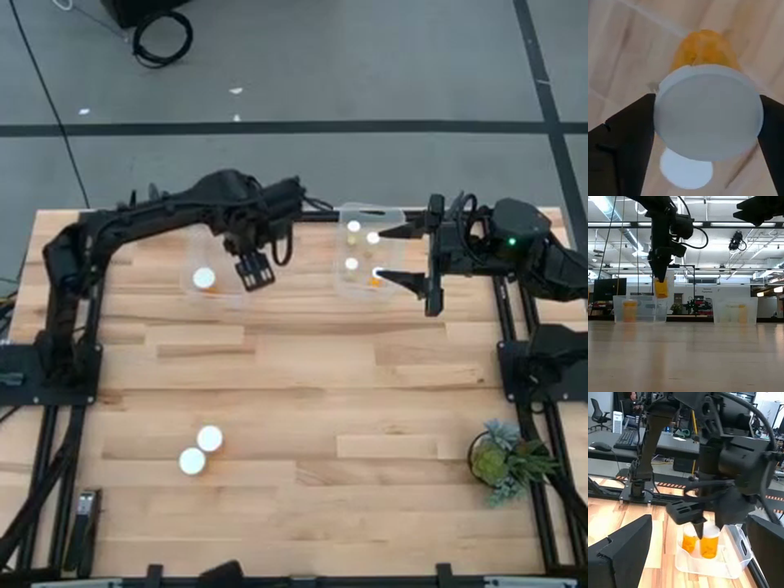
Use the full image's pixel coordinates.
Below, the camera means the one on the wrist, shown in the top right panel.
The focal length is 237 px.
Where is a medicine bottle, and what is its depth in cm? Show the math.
Position in the image: (708, 91)
Endpoints: (656, 129), (746, 75)
Span in the image = √((746 - 656)² + (129 - 75)²) = 105 px
Real span ≈ 4.1 cm
Distance from the camera = focal length × real span / span in the image = 237 × 4.1 / 105 = 9.3 cm
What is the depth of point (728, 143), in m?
0.096
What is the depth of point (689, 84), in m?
0.088
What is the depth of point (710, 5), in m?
0.223
